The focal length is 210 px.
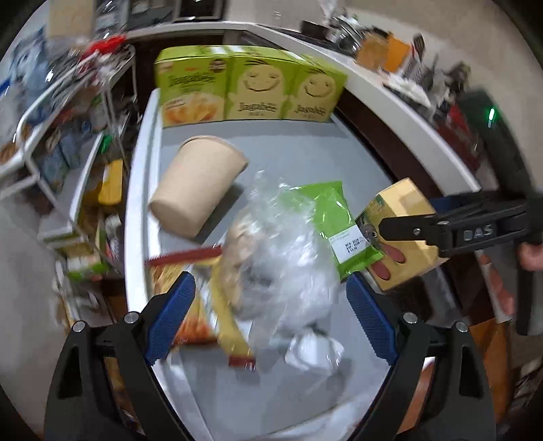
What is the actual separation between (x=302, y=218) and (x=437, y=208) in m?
0.163

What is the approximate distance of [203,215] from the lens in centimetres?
17.1

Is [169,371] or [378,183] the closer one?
[169,371]

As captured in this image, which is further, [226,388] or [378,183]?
[378,183]

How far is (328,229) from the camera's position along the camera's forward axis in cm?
18.4

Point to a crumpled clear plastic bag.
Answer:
[285,258]

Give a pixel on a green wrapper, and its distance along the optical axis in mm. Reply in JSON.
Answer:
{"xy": [336, 217], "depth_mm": 188}

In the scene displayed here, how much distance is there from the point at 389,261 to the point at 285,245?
0.378 ft

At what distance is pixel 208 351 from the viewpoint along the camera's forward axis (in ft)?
0.457

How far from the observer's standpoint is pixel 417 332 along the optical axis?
57mm

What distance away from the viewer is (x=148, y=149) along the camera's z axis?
0.224m

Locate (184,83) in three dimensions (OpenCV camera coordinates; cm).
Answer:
(-11.7, -19.0, 22.3)

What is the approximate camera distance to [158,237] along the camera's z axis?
182mm

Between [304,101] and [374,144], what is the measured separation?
14.5cm

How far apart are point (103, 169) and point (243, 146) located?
0.699m

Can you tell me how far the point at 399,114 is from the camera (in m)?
0.237

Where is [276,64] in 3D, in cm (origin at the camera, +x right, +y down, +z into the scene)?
(1.1, -23.0, 24.3)

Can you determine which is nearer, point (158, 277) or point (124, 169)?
point (158, 277)

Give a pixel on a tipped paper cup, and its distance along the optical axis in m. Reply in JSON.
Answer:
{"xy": [197, 190], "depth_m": 0.164}

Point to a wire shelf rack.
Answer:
[61,136]

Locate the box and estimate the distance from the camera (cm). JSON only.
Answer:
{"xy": [417, 261], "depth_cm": 14.9}

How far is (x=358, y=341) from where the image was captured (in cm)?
16.4
